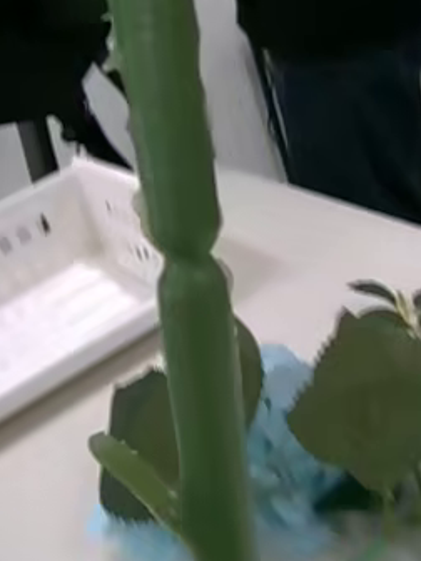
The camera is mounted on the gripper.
The point at (x=44, y=176): how much farther than the point at (x=336, y=454)?
[A] 81.9 cm
[B] 133.6 cm
[C] 50.3 cm
[A]

hey which is further back, the point at (x=351, y=526) or the point at (x=401, y=199)
[A] the point at (x=351, y=526)
[B] the point at (x=401, y=199)
[B]

What's the straight distance from the point at (x=221, y=60) over to the point at (x=44, y=176)?
[A] 73.9 cm
[B] 220.5 cm
[C] 380.8 cm
[D] 127.7 cm
[D]

